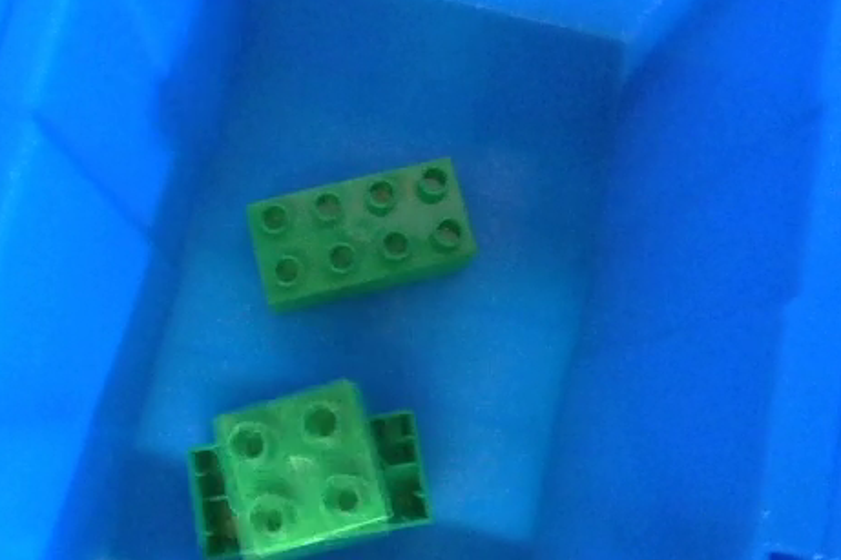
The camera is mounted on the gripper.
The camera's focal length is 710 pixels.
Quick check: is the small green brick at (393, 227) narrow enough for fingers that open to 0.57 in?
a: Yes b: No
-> b
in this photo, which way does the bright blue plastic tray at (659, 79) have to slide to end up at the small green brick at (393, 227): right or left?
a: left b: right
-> a
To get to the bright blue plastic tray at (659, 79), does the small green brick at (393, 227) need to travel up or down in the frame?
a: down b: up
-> b
